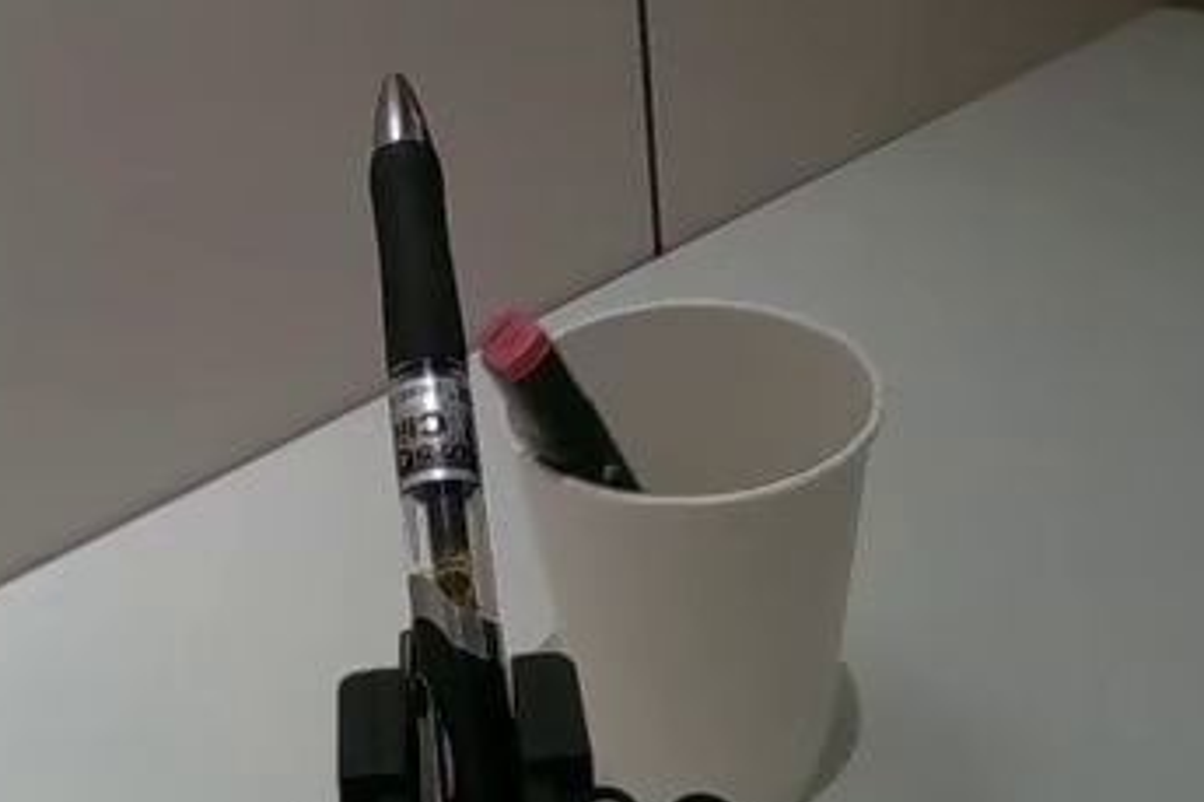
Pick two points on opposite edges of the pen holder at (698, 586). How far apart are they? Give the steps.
Physical size ≈ 6.9 cm
Opposite edges: (538, 532), (849, 578)
Size in the image = √((849 − 538)² + (578 − 532)²) = 314 px
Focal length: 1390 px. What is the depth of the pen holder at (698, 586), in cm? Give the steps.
Depth = focal length × physical size ÷ size in the image = 1390 × 6.9 ÷ 314 = 30.5 cm
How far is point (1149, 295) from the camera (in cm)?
54.1
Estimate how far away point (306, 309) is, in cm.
51.4
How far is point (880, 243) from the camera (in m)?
0.60
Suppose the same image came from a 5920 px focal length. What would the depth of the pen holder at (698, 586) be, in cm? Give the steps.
Depth = focal length × physical size ÷ size in the image = 5920 × 6.9 ÷ 314 = 130.1 cm
